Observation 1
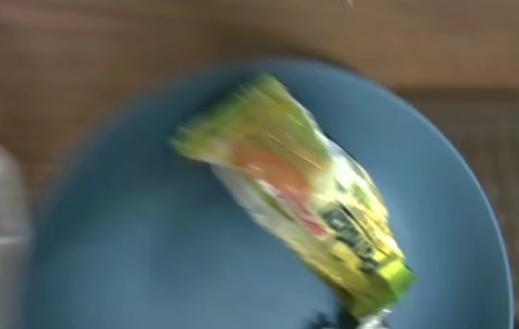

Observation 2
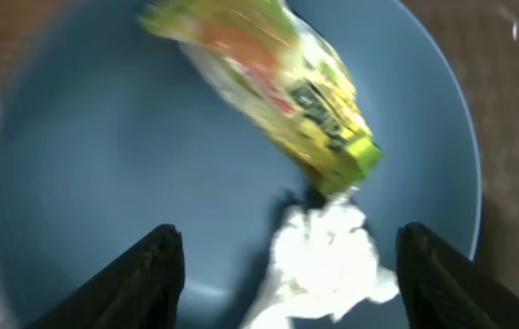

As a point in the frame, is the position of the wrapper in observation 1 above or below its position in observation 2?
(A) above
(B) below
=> B
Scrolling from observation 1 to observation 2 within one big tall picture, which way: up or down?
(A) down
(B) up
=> A
